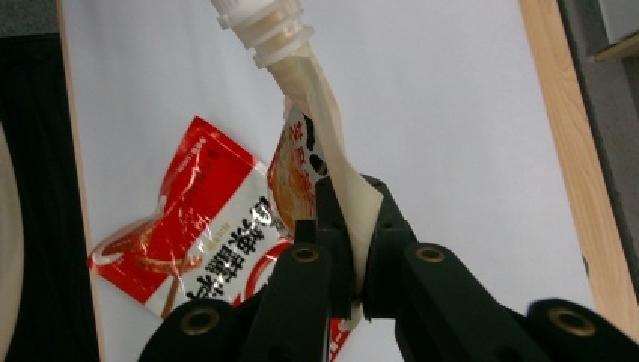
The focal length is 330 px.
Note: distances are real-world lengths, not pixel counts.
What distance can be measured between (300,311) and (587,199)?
49.7 centimetres

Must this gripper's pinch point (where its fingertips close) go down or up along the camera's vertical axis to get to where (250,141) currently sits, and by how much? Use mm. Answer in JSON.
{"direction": "up", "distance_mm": 44}

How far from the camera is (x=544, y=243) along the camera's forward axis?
368 mm

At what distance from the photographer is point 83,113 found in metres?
0.283

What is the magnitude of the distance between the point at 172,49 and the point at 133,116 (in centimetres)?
7.4

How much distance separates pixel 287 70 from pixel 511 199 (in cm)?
36.3

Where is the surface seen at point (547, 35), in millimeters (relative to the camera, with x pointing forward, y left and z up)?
(432, -305, 193)

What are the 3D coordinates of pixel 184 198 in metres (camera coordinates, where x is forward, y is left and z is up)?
(0.272, 0.112, -0.015)

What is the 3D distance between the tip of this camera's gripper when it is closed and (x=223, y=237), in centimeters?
20.0

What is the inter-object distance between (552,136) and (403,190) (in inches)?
8.25

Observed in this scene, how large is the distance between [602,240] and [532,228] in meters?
0.125

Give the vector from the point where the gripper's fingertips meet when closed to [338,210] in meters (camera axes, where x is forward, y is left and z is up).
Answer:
(-0.023, 0.004, -0.002)

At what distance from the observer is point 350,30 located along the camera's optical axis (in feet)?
1.151

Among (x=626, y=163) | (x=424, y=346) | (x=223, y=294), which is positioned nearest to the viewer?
(x=424, y=346)

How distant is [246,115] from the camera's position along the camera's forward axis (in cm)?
31.3

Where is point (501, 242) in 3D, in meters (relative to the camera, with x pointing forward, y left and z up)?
(0.356, -0.199, -0.067)

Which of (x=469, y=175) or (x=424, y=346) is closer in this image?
(x=424, y=346)

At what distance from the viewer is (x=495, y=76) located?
38.4cm

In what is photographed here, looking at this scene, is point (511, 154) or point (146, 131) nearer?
point (146, 131)

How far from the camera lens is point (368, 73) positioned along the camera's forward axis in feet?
1.144

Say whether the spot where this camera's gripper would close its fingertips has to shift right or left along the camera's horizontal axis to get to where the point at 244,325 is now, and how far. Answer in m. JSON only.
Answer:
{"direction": "left", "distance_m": 0.022}

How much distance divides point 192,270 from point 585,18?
162.3cm

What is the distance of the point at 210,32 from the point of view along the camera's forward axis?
1.040ft

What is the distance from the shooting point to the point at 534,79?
1.299ft

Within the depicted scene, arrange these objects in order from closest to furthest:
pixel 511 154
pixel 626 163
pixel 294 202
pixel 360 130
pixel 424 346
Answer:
pixel 424 346 → pixel 294 202 → pixel 360 130 → pixel 511 154 → pixel 626 163

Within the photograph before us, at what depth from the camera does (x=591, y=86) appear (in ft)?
4.046

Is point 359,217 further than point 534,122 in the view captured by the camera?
No
